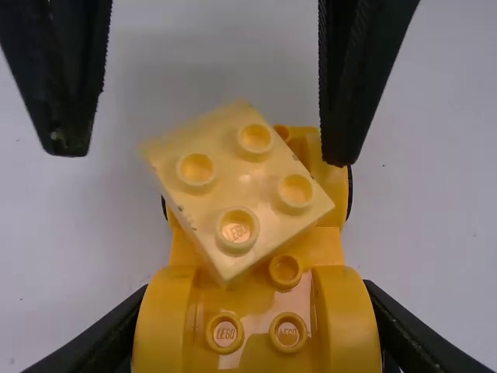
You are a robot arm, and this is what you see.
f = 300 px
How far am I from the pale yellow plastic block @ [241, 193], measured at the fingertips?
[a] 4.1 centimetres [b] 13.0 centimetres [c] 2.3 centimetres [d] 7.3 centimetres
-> [a] 4.1 centimetres
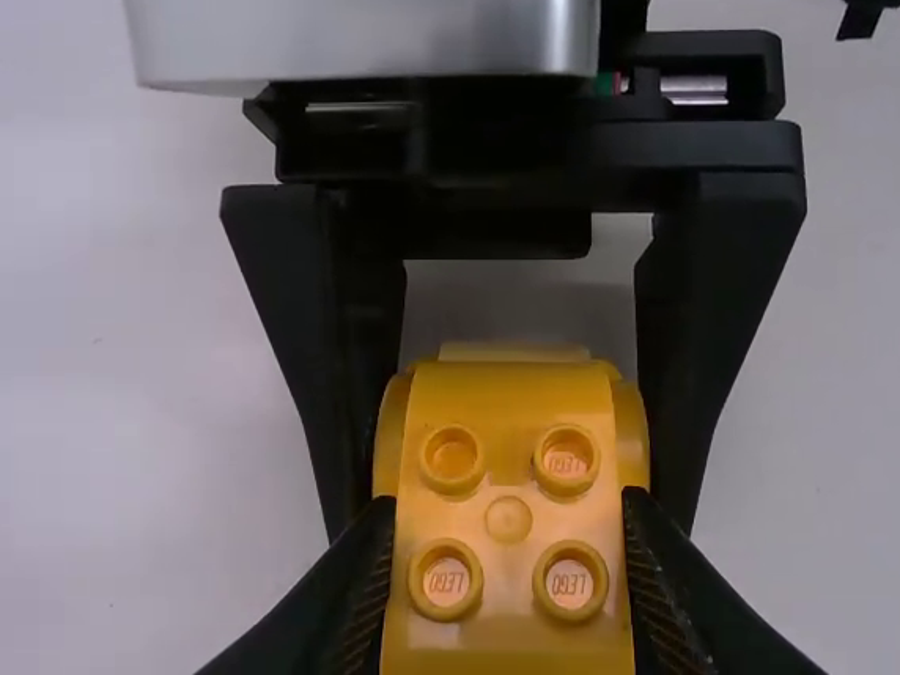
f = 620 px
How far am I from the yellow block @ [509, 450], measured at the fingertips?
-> 1.4 centimetres
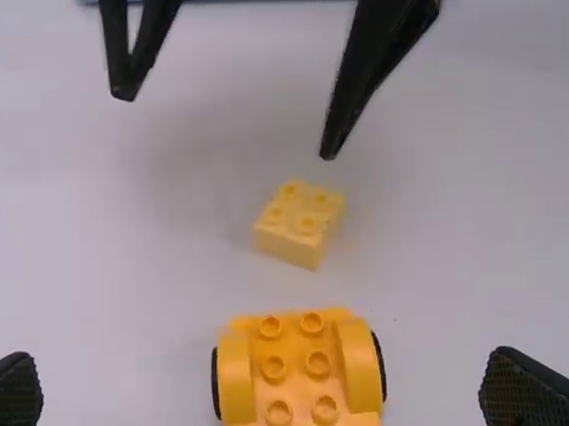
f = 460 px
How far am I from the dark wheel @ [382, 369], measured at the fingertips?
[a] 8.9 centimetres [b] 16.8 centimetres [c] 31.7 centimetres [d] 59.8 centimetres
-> [a] 8.9 centimetres
